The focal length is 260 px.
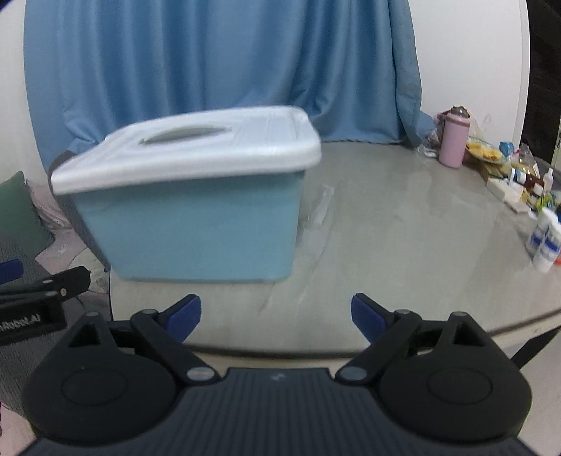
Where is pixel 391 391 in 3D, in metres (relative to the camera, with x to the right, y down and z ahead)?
(0.025, 0.035, 0.047)

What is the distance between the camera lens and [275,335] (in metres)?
0.27

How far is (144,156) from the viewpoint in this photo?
0.698 ft

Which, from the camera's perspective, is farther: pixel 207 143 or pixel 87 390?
pixel 207 143

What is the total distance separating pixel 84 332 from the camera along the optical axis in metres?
0.07

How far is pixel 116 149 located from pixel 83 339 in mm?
275

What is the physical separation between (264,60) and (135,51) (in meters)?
0.48

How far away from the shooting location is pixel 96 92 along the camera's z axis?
64.8 cm

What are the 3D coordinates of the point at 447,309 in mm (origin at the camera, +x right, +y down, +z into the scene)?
(221, 93, 279)

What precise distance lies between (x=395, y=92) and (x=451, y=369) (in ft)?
3.01

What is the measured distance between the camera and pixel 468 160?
684mm

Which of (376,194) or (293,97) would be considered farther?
(293,97)

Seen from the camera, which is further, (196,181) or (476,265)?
(476,265)

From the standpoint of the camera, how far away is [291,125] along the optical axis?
0.947 ft

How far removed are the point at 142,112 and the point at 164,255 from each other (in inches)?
30.71

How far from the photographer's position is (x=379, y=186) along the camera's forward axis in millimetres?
557

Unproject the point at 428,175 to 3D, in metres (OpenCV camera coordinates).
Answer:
(0.415, -0.171, 0.619)

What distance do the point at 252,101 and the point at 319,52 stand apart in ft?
0.91

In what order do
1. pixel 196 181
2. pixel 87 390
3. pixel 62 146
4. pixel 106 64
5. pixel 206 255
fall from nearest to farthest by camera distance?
pixel 87 390 → pixel 196 181 → pixel 206 255 → pixel 106 64 → pixel 62 146

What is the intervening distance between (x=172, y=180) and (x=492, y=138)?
115.6cm

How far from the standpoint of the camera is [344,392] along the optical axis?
4.9 centimetres

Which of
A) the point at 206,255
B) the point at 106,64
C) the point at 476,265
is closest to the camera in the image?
the point at 206,255

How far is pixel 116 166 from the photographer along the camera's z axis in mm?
205
